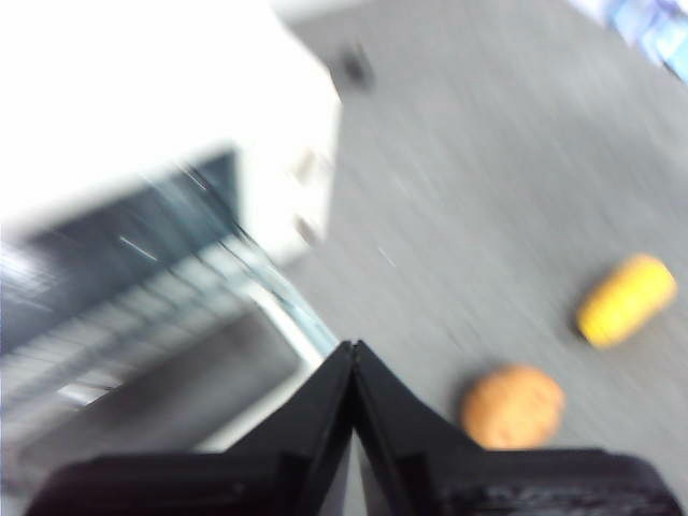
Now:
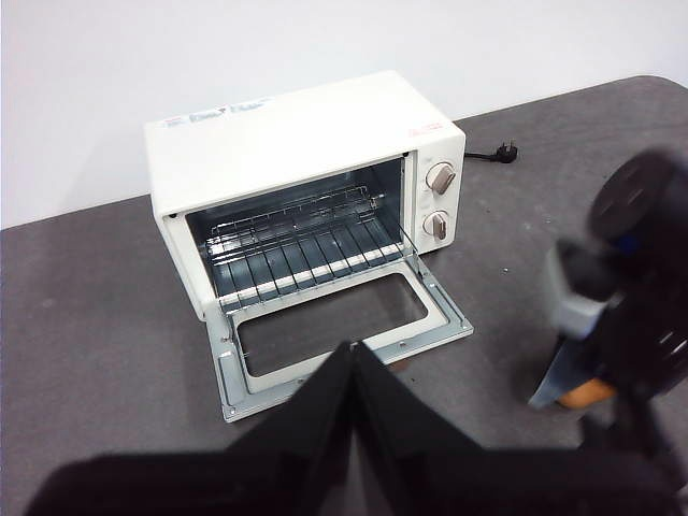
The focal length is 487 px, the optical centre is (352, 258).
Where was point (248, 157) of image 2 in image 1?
out of view
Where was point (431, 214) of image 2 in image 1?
[293, 212]
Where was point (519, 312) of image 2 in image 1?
[415, 321]
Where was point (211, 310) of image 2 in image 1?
out of view
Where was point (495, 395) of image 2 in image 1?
hidden
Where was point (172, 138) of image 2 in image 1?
out of view
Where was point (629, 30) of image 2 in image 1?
out of view
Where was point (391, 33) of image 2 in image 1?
out of view
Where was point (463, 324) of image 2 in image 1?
hidden
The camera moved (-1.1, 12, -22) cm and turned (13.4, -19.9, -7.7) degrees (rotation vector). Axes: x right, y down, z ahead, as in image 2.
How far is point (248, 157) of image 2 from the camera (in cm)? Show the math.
Same point in image 1: out of view, so can't triangulate
Estimated depth ≈ 56.5 cm
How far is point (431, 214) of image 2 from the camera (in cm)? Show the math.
Same point in image 1: (293, 212)
Lens distortion: small
Without the rotation = (293, 212) rotated by (-13.4, 19.9, 7.7) degrees = (464, 332)
Shift in y = 332 - 214 = 118 px
Pixels from centre = 332 - 258 = 74 px
Depth = (focal length * move down - pixels from centre * move ahead) / shift = (487 * 12 - 74 * (-22)) / 118 = (5844 - (-1628)) / 118 = 7472 / 118 = 63.3 cm
